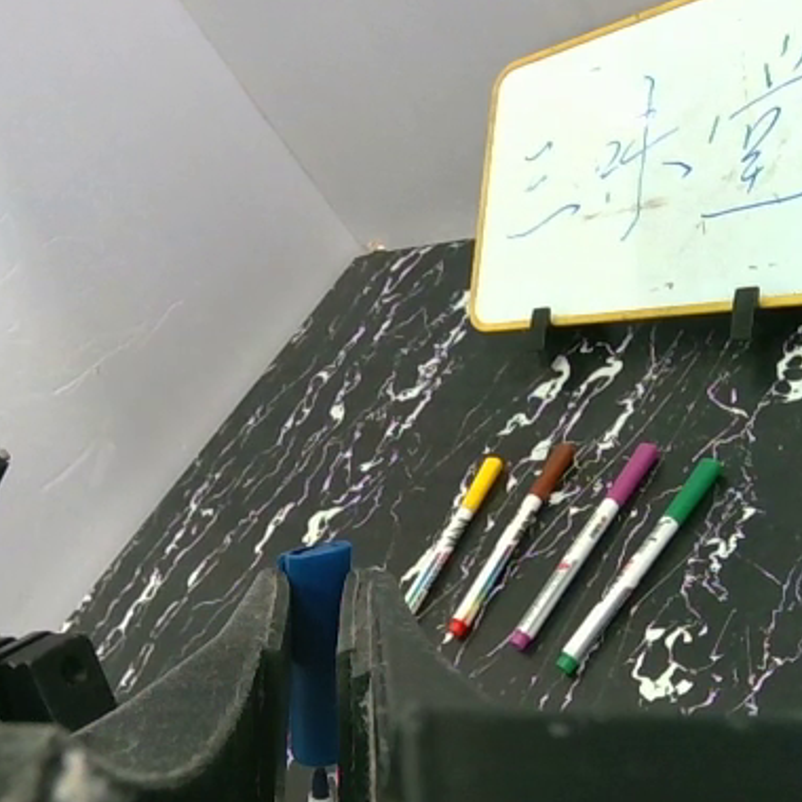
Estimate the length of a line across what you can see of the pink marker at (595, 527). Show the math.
Physical size ≈ 14.3 cm
Endpoints: (513, 646), (653, 445)
Size in pixels = sqrt((653 - 513)^2 + (646 - 445)^2) = 245 px
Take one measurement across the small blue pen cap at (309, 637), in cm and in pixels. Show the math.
Physical size ≈ 4.0 cm
Endpoints: (300, 761), (316, 547)
Size in pixels = sqrt((316 - 300)^2 + (761 - 547)^2) = 215 px
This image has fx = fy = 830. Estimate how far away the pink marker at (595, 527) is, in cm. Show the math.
Depth = focal length * physical size / size in pixels = 830 * 14.3 / 245 = 48.4 cm
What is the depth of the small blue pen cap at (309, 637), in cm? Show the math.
Depth = focal length * physical size / size in pixels = 830 * 4.0 / 215 = 15.4 cm
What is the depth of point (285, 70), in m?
0.812
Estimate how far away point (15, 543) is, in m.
0.786
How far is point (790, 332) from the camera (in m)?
0.490
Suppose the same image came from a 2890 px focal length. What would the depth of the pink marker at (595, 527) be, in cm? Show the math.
Depth = focal length * physical size / size in pixels = 2890 * 14.3 / 245 = 168.7 cm
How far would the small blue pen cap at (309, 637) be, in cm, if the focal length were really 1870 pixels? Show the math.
Depth = focal length * physical size / size in pixels = 1870 * 4.0 / 215 = 34.8 cm
